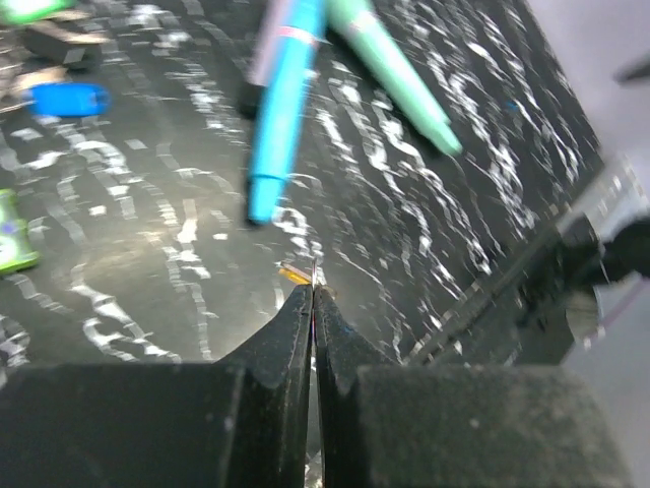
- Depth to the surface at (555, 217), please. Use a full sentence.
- From the lens, the surface at (555, 217) is about 55.5 centimetres away.
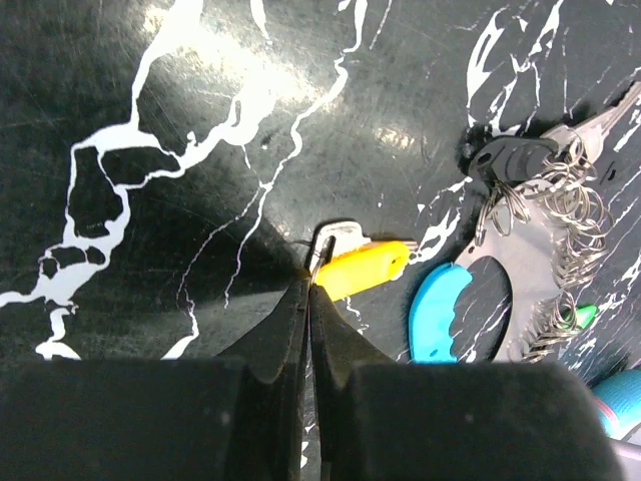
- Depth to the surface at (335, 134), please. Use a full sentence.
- From the lens, the surface at (335, 134) is about 12.9 centimetres away.
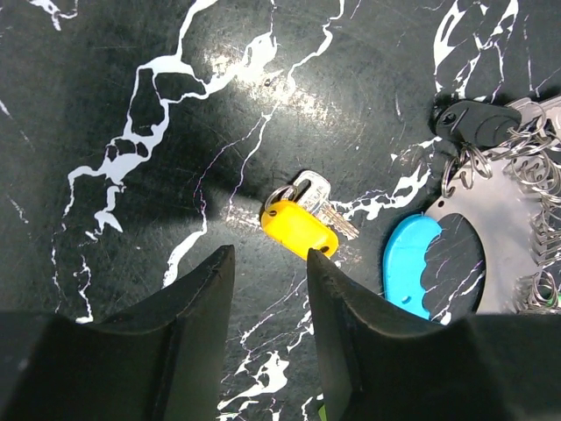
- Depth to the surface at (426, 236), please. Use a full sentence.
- From the lens, the surface at (426, 236) is about 19.8 centimetres away.
